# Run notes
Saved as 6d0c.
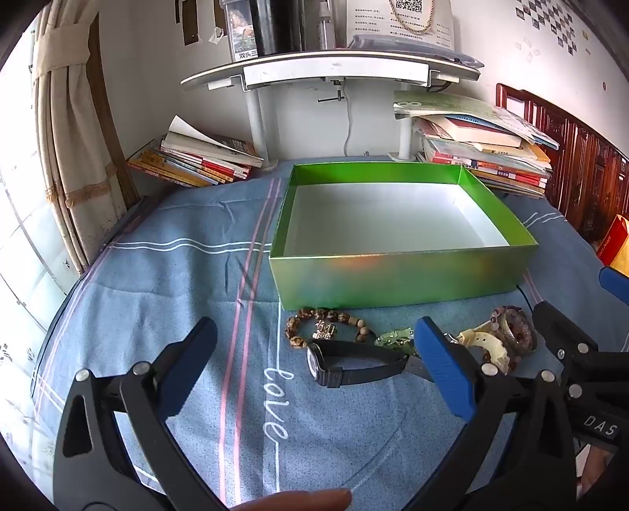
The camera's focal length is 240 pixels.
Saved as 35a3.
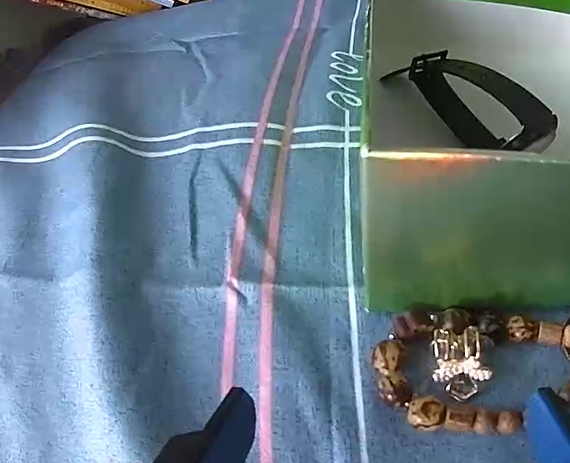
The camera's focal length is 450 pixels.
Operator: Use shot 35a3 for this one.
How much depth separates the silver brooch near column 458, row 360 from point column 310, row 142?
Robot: 9.2 cm.
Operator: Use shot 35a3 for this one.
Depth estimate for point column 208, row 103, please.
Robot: 25.8 cm.
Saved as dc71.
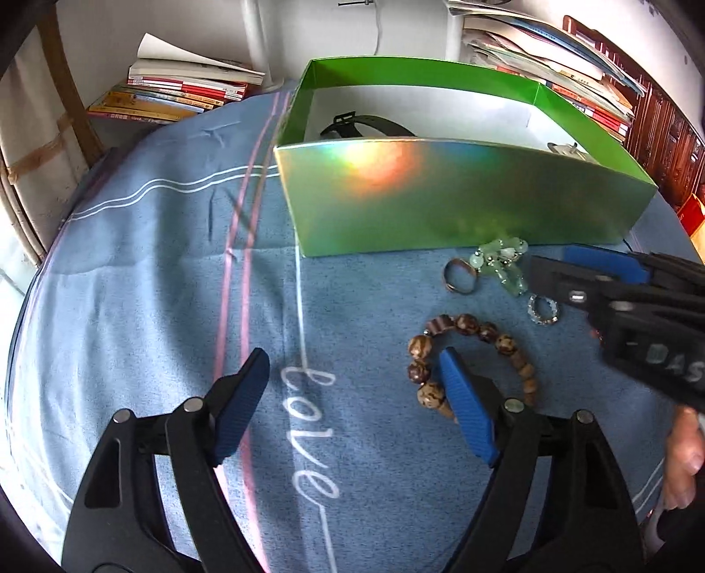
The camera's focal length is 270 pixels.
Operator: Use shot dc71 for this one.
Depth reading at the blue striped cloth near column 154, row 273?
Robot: 15.0 cm.
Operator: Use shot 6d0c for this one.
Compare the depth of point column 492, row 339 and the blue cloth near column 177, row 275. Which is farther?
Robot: The blue cloth near column 177, row 275.
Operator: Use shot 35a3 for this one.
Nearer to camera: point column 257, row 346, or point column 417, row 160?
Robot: Point column 417, row 160.
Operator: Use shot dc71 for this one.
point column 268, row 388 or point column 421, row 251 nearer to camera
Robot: Point column 268, row 388.
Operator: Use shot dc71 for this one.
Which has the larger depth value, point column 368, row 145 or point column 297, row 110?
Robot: Point column 297, row 110.
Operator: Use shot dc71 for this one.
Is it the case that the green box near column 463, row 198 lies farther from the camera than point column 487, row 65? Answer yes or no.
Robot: No.
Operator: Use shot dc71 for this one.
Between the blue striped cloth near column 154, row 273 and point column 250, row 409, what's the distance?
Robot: 12.7 cm.
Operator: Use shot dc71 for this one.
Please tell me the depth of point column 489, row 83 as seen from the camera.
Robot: 21.6 cm.
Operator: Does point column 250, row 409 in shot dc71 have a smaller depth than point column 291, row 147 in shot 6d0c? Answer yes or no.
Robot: Yes.
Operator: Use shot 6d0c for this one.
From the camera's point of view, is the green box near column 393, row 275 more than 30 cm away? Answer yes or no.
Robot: No.
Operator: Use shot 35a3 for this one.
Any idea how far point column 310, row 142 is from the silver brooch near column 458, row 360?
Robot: 13.2 cm.
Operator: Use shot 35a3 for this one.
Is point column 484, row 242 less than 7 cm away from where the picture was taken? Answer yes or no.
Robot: No.
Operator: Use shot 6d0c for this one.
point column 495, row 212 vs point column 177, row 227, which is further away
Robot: Point column 177, row 227.
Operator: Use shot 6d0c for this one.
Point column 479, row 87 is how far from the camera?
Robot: 44.0 cm.
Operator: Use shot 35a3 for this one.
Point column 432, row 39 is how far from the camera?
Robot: 25.9 cm.
